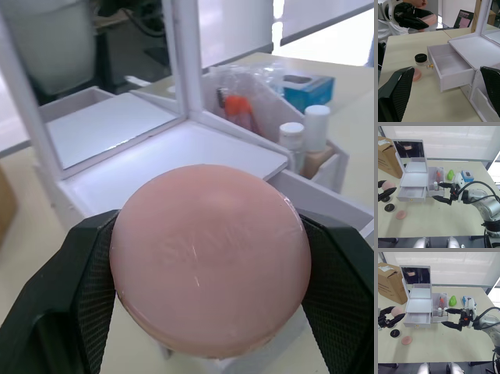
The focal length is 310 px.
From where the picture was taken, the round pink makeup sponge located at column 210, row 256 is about 3 inches away.
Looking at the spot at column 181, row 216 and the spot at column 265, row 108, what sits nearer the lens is the spot at column 181, row 216.
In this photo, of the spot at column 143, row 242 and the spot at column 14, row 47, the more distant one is the spot at column 14, row 47.
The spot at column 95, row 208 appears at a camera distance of 10 inches.
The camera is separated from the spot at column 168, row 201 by 3 inches.
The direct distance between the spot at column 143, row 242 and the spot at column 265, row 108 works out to 13 inches.
